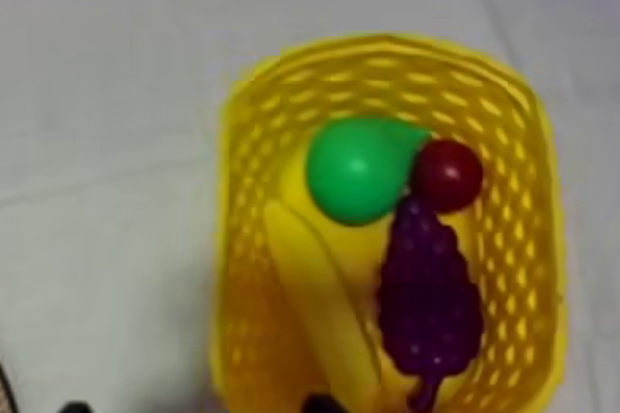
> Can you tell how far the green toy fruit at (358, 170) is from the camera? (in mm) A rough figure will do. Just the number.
346
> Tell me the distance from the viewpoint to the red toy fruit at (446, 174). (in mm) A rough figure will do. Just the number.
346
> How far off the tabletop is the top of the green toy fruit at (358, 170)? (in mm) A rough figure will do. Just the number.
61
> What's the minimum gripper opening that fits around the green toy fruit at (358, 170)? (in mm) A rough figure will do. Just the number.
60
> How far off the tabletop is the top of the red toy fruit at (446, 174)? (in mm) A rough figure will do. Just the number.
47
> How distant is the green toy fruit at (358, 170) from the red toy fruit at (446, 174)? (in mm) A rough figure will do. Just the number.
55
